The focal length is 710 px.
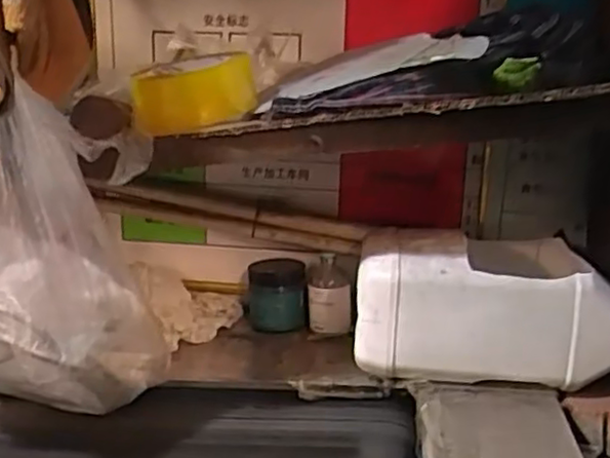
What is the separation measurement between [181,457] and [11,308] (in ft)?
0.66

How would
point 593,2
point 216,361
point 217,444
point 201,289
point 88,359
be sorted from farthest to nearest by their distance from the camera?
1. point 201,289
2. point 216,361
3. point 593,2
4. point 217,444
5. point 88,359

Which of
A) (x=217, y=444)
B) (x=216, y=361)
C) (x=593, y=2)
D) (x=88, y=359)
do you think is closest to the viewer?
(x=88, y=359)

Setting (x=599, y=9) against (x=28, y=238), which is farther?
(x=599, y=9)

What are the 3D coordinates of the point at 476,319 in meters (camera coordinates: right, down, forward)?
(0.168, 0.089, 0.699)

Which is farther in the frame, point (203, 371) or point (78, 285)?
point (203, 371)

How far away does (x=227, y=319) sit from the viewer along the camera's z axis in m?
0.92

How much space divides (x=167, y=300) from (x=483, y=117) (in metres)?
0.47

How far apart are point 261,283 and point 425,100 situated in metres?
0.35

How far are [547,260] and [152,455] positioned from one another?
0.51m

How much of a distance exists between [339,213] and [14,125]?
44.2cm

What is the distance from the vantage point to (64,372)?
1.890ft

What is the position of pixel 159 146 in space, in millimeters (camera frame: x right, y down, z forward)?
(-133, -76, 645)

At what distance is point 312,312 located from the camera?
2.835ft

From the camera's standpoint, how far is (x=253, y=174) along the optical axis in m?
0.91

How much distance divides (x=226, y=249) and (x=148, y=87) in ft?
1.00

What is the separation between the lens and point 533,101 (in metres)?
0.59

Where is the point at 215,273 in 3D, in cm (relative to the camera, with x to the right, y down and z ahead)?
(-12.1, 6.0, 95.8)

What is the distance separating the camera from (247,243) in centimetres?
92.0

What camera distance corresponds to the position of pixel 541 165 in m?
0.85

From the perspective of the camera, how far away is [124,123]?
2.188 feet

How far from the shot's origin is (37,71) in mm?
577

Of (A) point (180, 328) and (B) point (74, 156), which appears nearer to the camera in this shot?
(B) point (74, 156)
